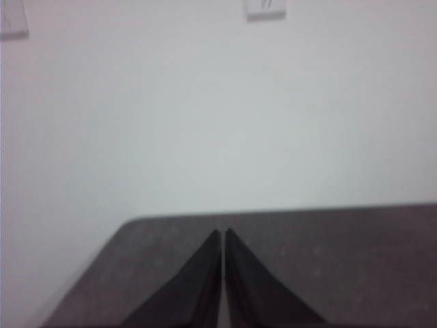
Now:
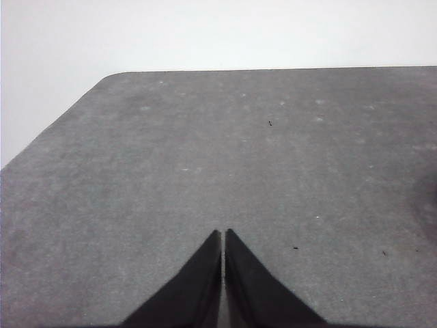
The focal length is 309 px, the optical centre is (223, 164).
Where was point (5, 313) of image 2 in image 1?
out of view
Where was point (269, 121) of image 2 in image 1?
hidden
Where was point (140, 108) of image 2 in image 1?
[152, 266]
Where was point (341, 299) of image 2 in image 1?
out of view
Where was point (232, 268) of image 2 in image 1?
on the gripper
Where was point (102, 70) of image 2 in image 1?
[119, 220]
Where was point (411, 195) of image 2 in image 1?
out of view
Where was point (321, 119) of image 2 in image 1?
[319, 277]
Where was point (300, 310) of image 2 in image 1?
on the gripper
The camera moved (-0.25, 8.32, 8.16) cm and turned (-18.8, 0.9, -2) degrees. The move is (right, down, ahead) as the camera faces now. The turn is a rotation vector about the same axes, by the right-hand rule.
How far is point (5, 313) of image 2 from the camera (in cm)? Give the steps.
Same point in image 1: out of view, so can't triangulate
Depth ≈ 22.3 cm
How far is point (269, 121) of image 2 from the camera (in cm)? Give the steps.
Same point in image 1: hidden, so can't triangulate
Depth ≈ 47.4 cm
